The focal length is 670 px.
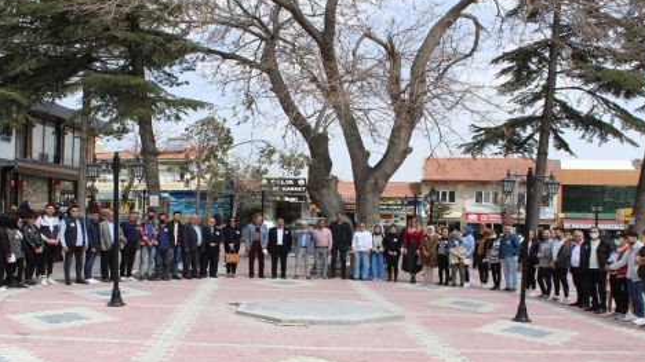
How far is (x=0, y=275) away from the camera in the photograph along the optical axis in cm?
1341

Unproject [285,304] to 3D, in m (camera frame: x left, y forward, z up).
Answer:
(0.67, 12.12, -2.27)

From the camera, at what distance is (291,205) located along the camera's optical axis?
1841 inches

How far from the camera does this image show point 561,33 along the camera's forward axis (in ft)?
77.7

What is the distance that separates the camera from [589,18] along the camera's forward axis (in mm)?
19224

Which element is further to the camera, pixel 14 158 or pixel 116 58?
pixel 14 158

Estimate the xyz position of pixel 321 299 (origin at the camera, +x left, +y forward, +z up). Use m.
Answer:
(0.02, 13.48, -2.41)

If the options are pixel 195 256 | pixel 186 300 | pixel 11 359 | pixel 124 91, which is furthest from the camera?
pixel 124 91

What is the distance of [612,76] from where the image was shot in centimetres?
2061

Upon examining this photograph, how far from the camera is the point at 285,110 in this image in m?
21.8

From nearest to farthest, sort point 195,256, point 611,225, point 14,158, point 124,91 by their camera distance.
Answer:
point 195,256 → point 124,91 → point 14,158 → point 611,225

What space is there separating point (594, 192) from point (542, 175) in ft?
130

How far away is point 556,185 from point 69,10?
62.7 ft

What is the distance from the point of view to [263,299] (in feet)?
43.9

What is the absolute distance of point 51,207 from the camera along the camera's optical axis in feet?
47.0

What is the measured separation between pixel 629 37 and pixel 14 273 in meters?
17.8

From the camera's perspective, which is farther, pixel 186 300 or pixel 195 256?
pixel 195 256

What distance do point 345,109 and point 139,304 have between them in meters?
9.84

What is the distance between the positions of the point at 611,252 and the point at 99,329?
10122 millimetres

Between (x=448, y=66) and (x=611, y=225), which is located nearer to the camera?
(x=448, y=66)

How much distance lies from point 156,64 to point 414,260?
1171 centimetres

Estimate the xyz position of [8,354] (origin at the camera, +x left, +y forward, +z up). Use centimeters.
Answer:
(375, 780, -208)

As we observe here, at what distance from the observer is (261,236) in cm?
1825
